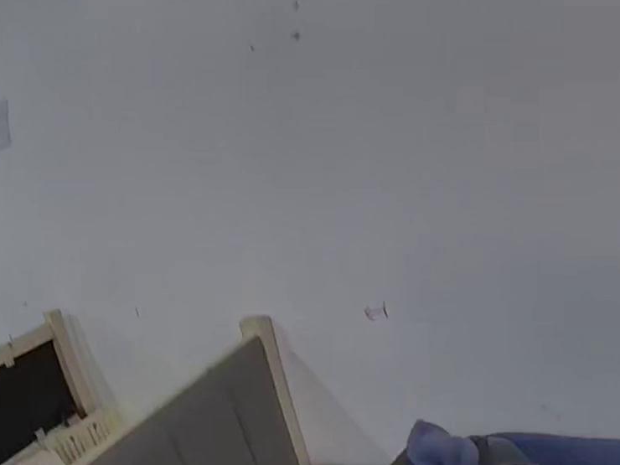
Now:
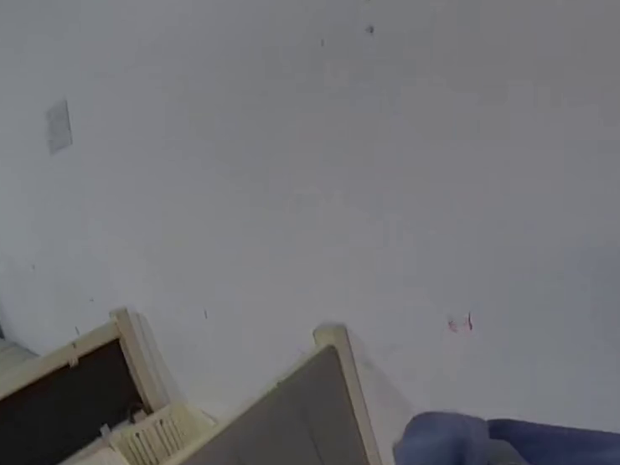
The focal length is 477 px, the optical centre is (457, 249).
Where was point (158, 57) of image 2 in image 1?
[99, 61]
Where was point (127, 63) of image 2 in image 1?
[69, 66]
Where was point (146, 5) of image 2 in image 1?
[90, 10]
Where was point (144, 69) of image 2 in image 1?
[85, 72]
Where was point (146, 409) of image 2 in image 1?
[80, 412]
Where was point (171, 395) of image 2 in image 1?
[103, 398]
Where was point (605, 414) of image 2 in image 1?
[516, 397]
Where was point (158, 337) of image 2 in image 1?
[91, 339]
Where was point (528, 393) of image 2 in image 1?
[442, 379]
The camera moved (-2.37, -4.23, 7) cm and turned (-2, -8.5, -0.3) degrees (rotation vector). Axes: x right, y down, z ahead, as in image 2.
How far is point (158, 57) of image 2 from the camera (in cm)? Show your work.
Match in image 1: (99, 61)
Lens distortion: too large to triangulate
Estimated depth ~ 94.6 cm
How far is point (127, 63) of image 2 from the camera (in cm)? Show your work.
Match in image 1: (69, 66)
Lens distortion: too large to triangulate
Estimated depth ~ 99.3 cm
